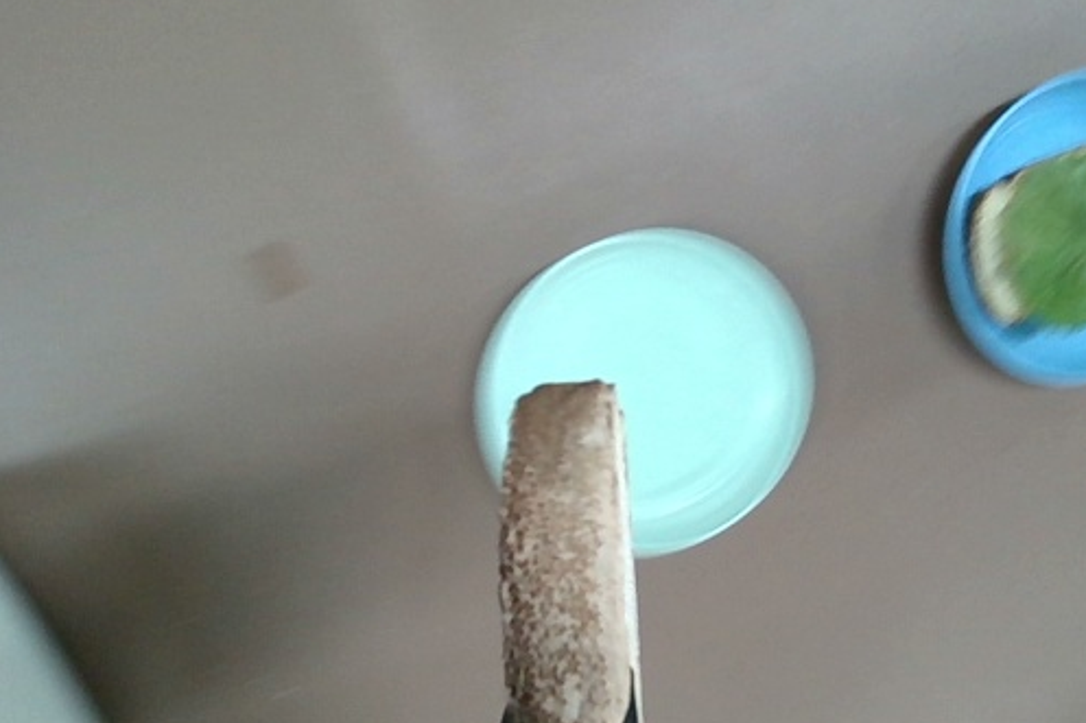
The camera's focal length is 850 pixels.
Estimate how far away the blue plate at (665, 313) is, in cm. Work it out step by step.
Real size: about 20.3 cm
Edge pixels: (507, 308), (793, 455)
Apparent size = sqrt((793 - 507)^2 + (455 - 308)^2) = 322 px
Distance = focal length * real size / apparent size = 850 * 20.3 / 322 = 53.6 cm
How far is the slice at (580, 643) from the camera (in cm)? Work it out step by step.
Real size: about 1.9 cm
Edge pixels: (506, 648), (636, 640)
Apparent size = sqrt((636 - 506)^2 + (648 - 640)^2) = 130 px
Distance = focal length * real size / apparent size = 850 * 1.9 / 130 = 12.4 cm
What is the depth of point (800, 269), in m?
0.539
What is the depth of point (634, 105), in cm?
49.9
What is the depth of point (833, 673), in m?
0.605
